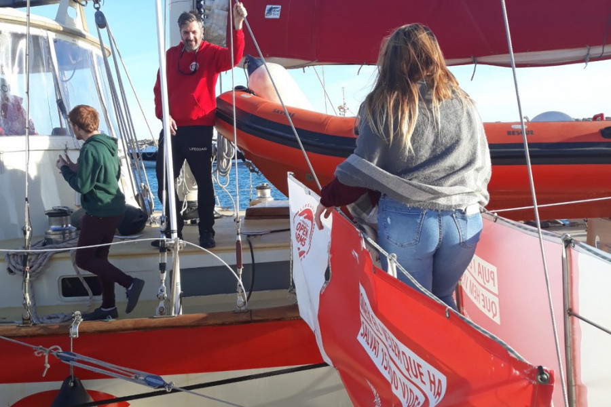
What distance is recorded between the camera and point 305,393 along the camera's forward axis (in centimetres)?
325

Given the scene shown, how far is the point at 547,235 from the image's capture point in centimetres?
180

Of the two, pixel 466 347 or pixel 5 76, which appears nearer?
pixel 466 347

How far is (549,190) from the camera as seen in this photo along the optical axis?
363 centimetres

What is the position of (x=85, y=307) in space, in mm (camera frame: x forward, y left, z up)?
(3543, 1463, -692)

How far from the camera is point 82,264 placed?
3.21 m

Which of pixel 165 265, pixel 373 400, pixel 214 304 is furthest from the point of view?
pixel 214 304

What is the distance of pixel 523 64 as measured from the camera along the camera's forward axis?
555 centimetres

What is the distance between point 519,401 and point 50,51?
456 centimetres

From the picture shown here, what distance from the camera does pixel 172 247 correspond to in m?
2.89

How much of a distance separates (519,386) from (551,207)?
2.89 meters

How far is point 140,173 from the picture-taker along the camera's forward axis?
454 cm

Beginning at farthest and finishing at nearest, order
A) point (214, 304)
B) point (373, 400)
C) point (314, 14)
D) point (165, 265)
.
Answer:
1. point (314, 14)
2. point (214, 304)
3. point (165, 265)
4. point (373, 400)

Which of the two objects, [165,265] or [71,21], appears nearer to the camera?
[165,265]

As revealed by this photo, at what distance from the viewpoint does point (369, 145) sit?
68.9 inches

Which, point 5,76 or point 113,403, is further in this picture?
point 5,76

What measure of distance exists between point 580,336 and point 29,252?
2.83 meters

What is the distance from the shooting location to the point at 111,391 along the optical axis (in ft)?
10.3

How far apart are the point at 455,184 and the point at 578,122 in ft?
7.99

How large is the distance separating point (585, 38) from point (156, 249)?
14.0ft

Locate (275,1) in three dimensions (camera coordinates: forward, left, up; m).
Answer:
(5.57, 0.32, 2.11)

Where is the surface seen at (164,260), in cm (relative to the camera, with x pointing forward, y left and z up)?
(296, 78, -32)

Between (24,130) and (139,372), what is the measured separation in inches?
90.7
